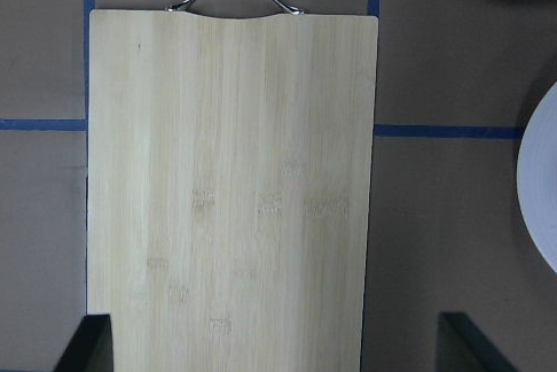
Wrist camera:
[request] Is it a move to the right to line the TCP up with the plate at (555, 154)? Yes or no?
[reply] Yes.
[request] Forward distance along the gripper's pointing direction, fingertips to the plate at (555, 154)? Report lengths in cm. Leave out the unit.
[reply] 26.5
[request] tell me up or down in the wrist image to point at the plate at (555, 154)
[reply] up
